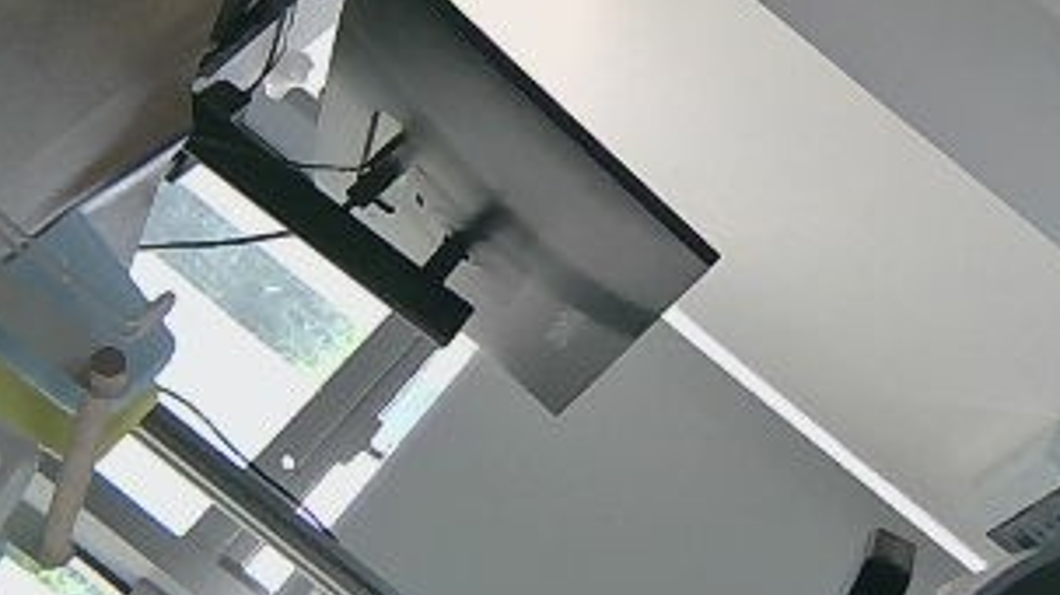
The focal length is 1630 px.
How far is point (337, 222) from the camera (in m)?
1.267
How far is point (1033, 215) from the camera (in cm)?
248.0
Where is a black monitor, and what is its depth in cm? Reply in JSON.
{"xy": [491, 204], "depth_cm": 121.5}
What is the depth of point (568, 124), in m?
1.071
